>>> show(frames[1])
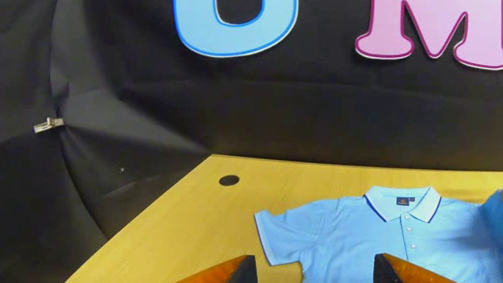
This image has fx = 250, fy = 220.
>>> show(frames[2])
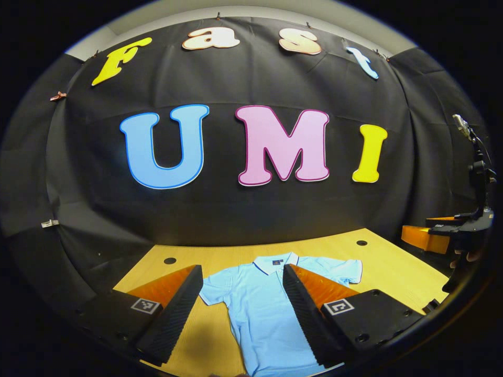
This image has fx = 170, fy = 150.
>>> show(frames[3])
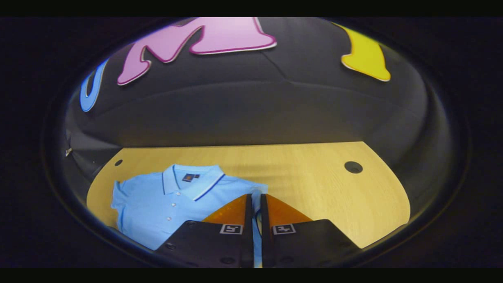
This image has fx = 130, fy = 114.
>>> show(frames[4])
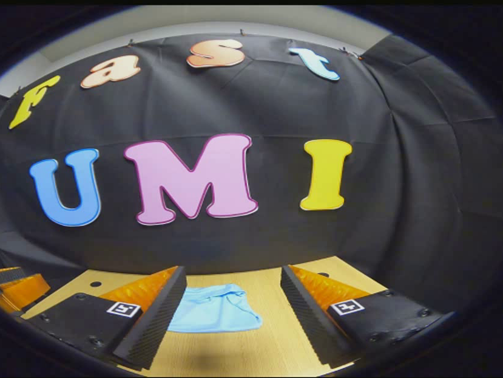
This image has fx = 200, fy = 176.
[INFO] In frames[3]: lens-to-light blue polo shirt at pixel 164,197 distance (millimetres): 233
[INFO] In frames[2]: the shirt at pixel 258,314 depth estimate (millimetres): 312
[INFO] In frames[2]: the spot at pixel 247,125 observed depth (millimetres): 505
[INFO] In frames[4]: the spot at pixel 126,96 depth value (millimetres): 468
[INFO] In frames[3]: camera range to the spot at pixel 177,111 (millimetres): 312
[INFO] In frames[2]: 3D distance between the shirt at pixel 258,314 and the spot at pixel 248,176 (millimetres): 482
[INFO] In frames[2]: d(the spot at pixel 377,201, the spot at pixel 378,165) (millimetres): 206
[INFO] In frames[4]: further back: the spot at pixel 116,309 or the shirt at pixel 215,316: shirt at pixel 215,316
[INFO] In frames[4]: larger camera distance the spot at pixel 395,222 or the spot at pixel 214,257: spot at pixel 395,222
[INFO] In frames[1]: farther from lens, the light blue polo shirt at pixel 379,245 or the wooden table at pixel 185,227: wooden table
